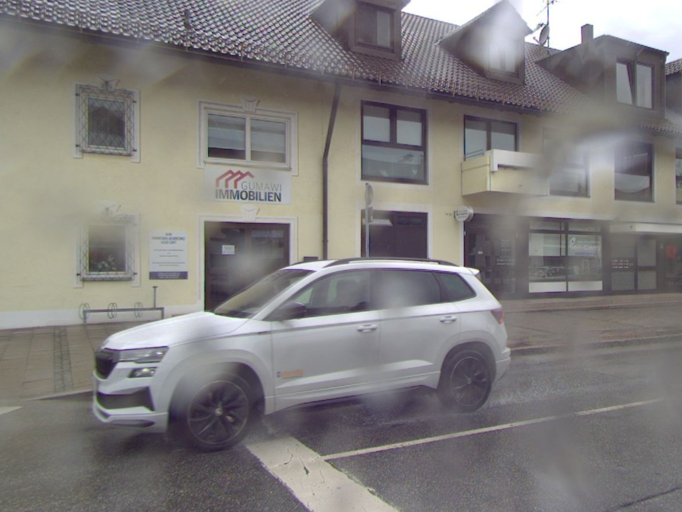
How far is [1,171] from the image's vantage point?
1265cm

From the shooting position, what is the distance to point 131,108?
13.7 metres

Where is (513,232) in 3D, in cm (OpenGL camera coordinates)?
(563, 74, -1823)

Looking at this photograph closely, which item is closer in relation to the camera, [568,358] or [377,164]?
[568,358]

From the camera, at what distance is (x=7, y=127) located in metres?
12.7

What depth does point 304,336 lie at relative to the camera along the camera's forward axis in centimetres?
522

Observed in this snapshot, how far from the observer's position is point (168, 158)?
1396cm

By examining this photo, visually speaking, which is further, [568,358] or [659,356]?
[659,356]

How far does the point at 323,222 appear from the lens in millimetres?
15411

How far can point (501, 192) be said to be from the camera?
1793 cm

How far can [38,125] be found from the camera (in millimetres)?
12887

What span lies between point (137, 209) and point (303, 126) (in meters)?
4.61

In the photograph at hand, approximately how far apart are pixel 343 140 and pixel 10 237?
8039 mm

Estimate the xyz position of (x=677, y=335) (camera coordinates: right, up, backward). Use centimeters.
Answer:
(735, -167, -1191)

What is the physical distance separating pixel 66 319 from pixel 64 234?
1.76m

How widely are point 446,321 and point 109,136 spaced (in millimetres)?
10752

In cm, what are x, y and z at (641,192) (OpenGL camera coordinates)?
(1169, 235, -2132)

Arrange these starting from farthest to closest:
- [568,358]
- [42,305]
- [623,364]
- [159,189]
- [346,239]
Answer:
[346,239], [159,189], [42,305], [623,364], [568,358]

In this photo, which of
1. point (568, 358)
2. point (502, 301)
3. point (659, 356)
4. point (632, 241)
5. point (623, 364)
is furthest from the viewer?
point (632, 241)

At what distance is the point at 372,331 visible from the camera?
18.1 ft

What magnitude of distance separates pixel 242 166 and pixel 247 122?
1392mm

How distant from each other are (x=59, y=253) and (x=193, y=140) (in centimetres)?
381

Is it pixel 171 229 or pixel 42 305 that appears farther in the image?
pixel 171 229
